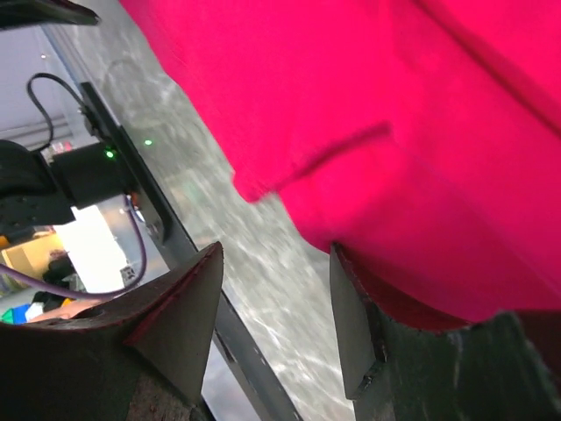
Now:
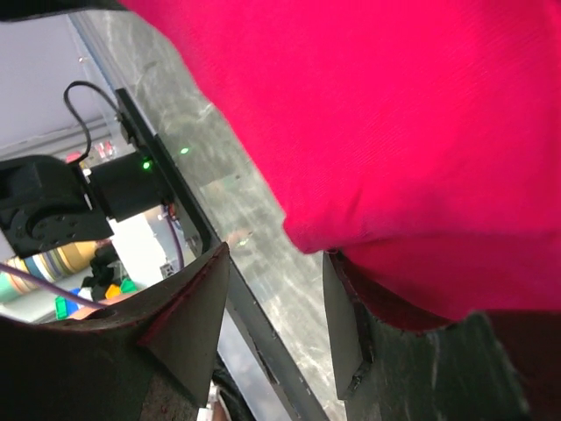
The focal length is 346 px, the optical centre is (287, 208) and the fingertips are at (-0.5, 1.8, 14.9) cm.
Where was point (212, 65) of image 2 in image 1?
[173, 45]
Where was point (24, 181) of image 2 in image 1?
out of view
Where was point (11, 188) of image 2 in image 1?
out of view
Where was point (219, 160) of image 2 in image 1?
[180, 140]
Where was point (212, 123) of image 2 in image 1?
[173, 103]
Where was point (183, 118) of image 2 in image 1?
[147, 106]
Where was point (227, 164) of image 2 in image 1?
[188, 143]
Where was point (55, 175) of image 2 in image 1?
[16, 158]
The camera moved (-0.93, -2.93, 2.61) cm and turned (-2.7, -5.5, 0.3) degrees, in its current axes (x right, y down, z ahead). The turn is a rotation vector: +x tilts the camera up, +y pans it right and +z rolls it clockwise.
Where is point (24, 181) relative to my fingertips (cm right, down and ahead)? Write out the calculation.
Same point in image 1: out of view, so can't triangulate
Depth by eye ≈ 29.2 cm
Right of the camera ≈ -22.6 cm
Down from the camera ≈ -2.3 cm
From the fingertips = (right, down, depth) − fingertips = (-22.6, -2.3, 29.2) − (-0.5, 1.8, 14.9) = (-22.1, -4.1, 14.3) cm
Between the fingers? no
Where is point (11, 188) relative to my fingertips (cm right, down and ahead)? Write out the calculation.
Same point in image 1: out of view, so can't triangulate
Depth by eye ≈ 28.5 cm
Right of the camera ≈ -23.1 cm
Down from the camera ≈ -1.7 cm
From the fingertips = (right, down, depth) − fingertips = (-23.1, -1.7, 28.5) − (-0.5, 1.8, 14.9) = (-22.6, -3.5, 13.6) cm
Between the fingers? no
